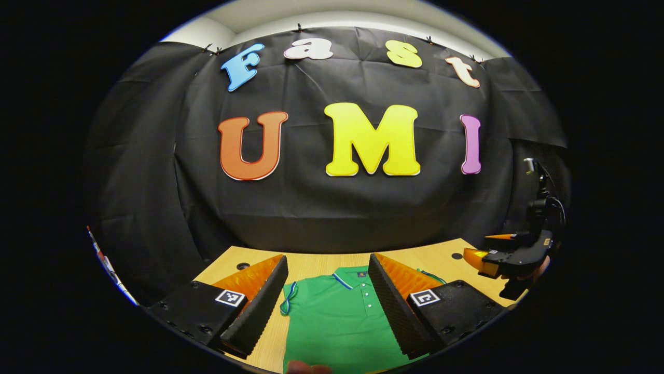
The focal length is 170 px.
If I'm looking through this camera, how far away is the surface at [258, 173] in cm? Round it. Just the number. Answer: 54
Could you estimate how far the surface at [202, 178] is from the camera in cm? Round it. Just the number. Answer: 51
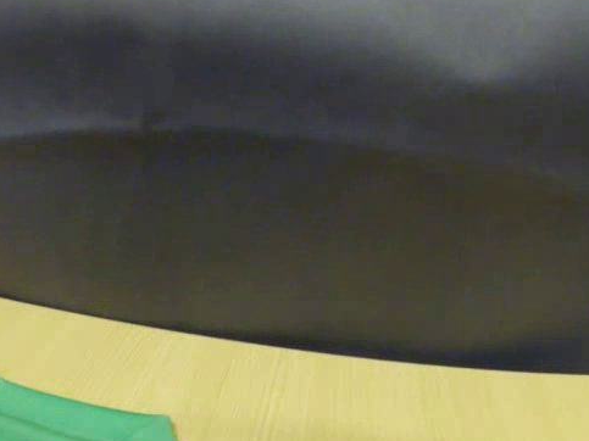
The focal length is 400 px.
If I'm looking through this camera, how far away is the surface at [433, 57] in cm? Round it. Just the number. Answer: 20
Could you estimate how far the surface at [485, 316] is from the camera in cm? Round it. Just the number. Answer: 27
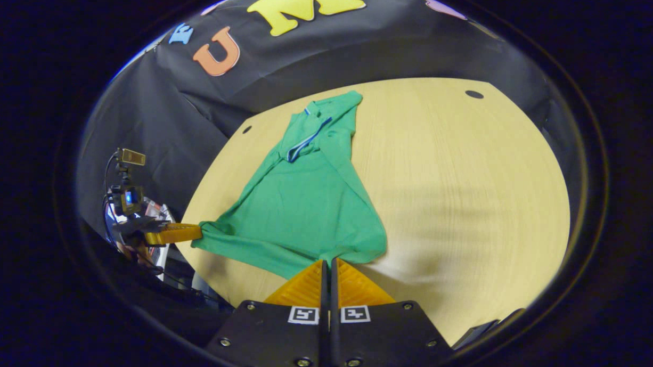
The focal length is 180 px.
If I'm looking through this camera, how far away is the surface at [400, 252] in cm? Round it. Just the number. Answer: 17
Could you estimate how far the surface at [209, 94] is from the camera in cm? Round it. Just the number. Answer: 62
